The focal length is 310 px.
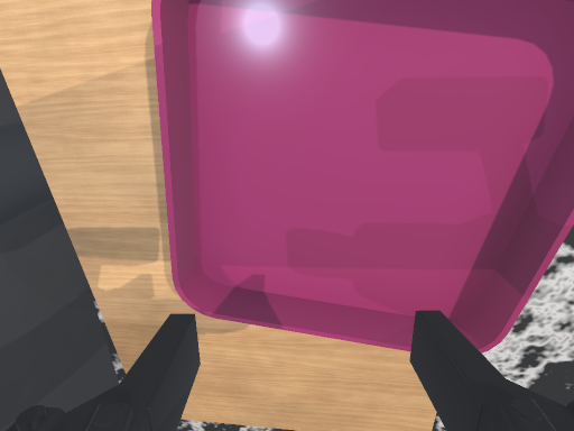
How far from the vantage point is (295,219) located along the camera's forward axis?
0.218m

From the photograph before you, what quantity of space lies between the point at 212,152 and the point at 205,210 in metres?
0.044

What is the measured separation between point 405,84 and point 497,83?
4.8cm

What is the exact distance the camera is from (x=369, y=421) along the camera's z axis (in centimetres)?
31.3

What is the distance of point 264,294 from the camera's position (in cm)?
24.8

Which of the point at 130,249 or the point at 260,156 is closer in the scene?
the point at 260,156

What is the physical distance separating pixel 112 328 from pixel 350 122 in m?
0.286

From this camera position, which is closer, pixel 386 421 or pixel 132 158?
pixel 132 158

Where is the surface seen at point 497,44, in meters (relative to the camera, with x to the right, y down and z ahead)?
(0.109, -0.089, 0.160)

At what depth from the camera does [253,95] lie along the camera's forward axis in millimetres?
185

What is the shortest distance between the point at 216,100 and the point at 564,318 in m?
0.297

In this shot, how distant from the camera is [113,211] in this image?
0.238m

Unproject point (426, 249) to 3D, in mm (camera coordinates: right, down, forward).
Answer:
(98, 24, 217)

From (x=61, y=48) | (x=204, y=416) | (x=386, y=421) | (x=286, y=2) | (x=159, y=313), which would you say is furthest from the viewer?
(x=204, y=416)

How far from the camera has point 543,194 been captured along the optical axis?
183 millimetres

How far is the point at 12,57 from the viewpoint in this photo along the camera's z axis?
19.5cm

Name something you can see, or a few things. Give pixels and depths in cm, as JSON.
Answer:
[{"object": "tray", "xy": [366, 159], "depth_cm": 19.4}]

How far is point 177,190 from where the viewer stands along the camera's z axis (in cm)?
19.2
